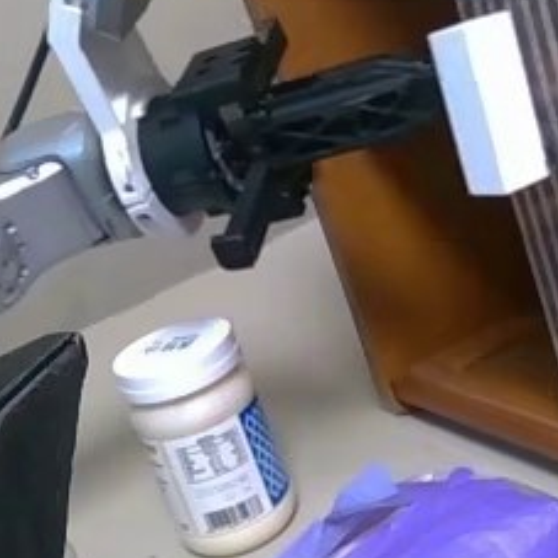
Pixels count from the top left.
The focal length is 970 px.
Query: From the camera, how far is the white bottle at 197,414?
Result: 40.6 cm from the camera.
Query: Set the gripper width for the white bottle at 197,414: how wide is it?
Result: Approximately 5.2 cm.
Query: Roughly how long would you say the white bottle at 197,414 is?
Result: About 10.4 cm.
